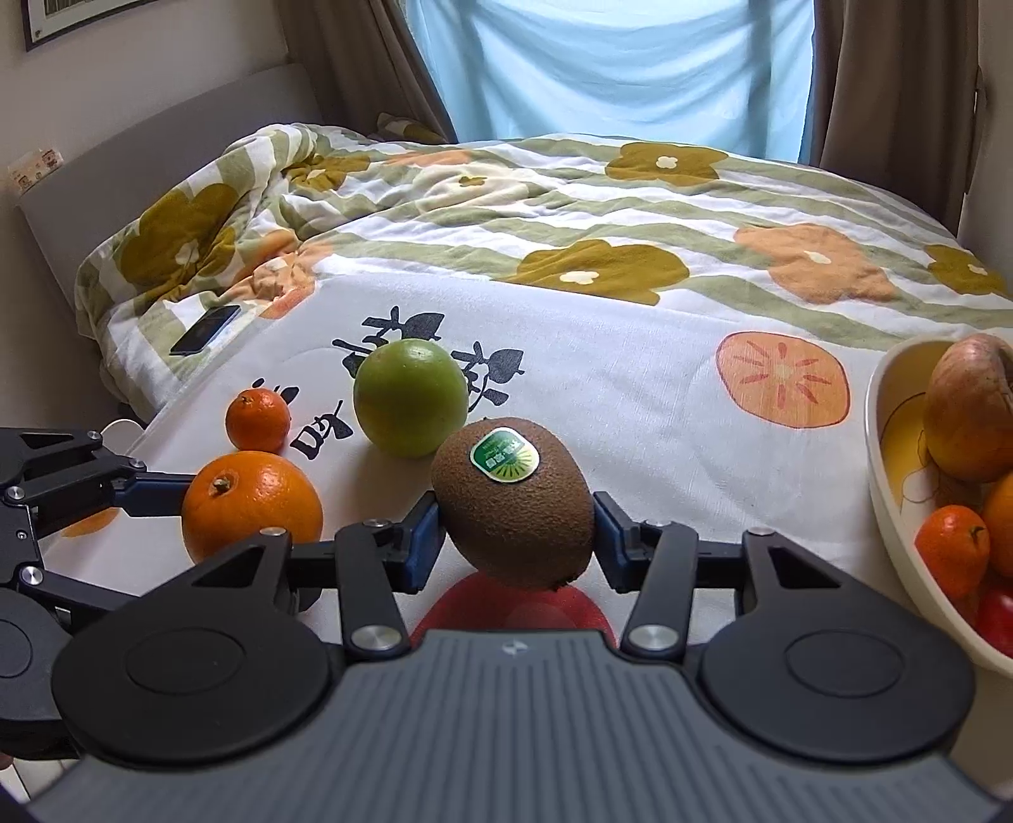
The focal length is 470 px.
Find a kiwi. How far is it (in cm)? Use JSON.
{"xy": [529, 532], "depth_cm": 11.8}
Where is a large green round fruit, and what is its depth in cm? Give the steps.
Pixel: (409, 395)
Endpoints: (366, 435), (451, 357)
Span in the image = sqrt((451 - 366)**2 + (435 - 357)**2) = 115 px
Physical span ~ 5.2 cm
Depth = focal length * physical span / span in the image = 470 * 5.2 / 115 = 21.3 cm
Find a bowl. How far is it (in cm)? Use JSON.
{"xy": [905, 481], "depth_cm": 16.0}
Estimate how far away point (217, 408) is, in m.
0.259
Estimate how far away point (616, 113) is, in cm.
128.0
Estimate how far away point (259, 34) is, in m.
1.102
